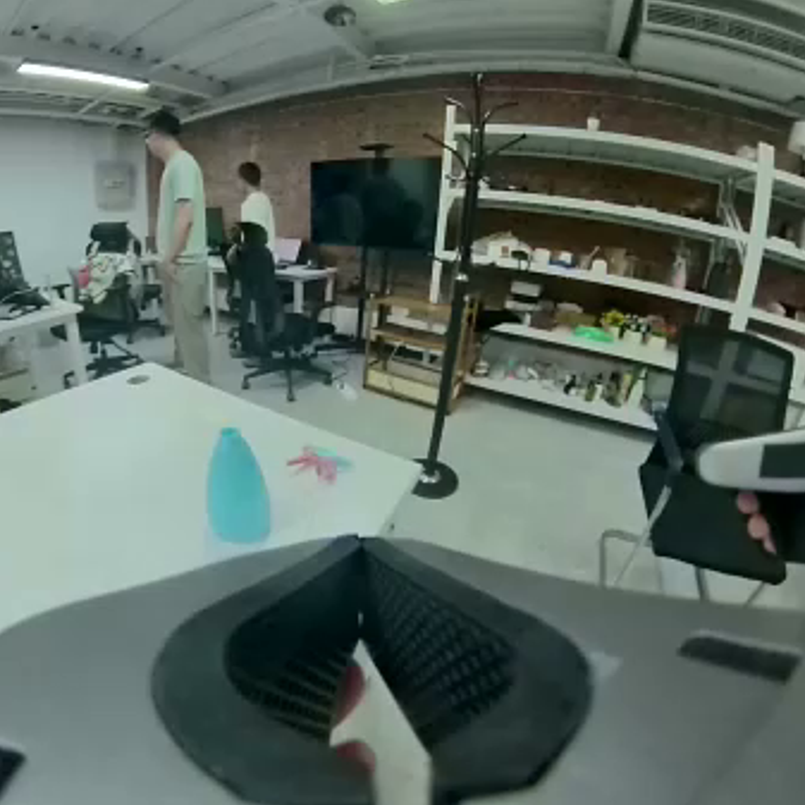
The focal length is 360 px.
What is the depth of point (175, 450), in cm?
59.9
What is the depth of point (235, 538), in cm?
42.0
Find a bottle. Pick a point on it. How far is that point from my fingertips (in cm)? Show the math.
Where the fingertips would meet: at (377, 526), depth: about 11.0 cm
Bottle: at (240, 483), depth: about 40.6 cm
Forward = object depth - fingertip depth = 40.6 - 11.0 = 29.6 cm
Right of the fingertips: about -14.2 cm
Down from the fingertips: about 9.2 cm
Straight-line distance = sqrt(forward^2 + right^2 + down^2) = sqrt(29.6^2 + (-14.2)^2 + 9.2^2) = 34.1 cm
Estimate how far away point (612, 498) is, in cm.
157.4
